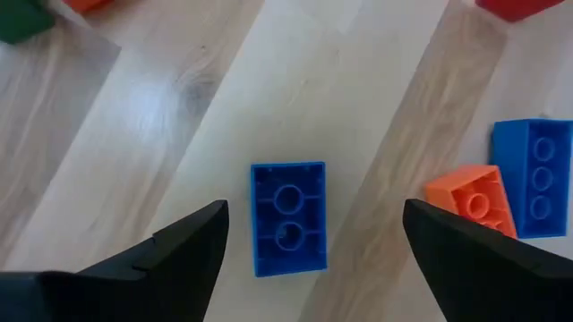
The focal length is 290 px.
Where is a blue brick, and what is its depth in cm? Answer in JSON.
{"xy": [288, 217], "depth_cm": 13.3}
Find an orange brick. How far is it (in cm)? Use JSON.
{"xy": [470, 201], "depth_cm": 14.8}
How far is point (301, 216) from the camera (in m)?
0.134
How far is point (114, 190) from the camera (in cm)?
12.9
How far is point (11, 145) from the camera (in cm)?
11.9
